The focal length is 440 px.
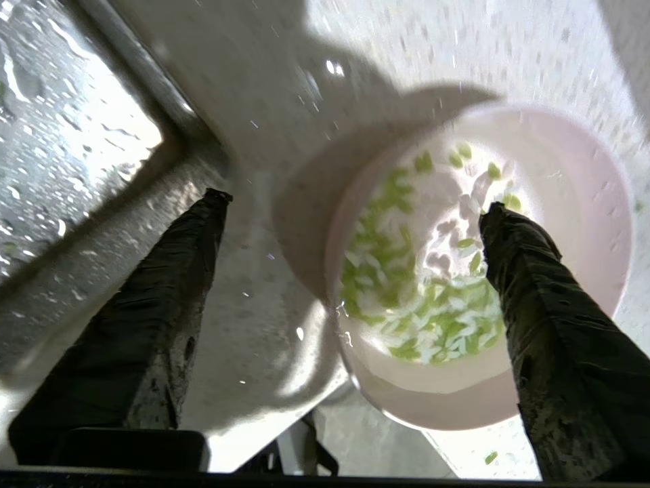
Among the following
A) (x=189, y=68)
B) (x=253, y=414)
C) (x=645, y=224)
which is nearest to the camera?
(x=189, y=68)

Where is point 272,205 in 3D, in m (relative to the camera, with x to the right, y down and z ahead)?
(-0.022, -0.016, 0.184)

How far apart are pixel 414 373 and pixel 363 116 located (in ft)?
0.353

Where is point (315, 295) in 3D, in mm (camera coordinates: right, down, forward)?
(-4, 23, 200)

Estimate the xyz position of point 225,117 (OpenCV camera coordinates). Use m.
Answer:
(-0.038, -0.048, 0.169)

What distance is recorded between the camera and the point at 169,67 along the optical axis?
15.9 cm

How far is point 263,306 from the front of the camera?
0.637 feet

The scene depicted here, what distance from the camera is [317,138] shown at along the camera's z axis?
183 millimetres

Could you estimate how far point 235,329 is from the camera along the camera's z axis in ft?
0.633

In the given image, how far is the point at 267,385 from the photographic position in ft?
0.669

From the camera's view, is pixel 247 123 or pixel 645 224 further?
pixel 645 224

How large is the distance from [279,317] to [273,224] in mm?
43

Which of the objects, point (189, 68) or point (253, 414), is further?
point (253, 414)

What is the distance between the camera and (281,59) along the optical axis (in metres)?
0.171

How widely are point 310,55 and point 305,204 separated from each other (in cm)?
5.9

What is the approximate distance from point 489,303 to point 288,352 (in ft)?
0.295

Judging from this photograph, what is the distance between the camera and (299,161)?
183mm

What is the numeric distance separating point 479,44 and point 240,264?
0.140m

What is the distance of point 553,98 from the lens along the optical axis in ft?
0.698

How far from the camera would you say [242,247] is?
18.4 centimetres

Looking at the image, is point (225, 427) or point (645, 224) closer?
point (225, 427)

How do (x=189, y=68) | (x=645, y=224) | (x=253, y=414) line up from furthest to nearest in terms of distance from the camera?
(x=645, y=224)
(x=253, y=414)
(x=189, y=68)

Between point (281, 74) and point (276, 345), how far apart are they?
116 millimetres
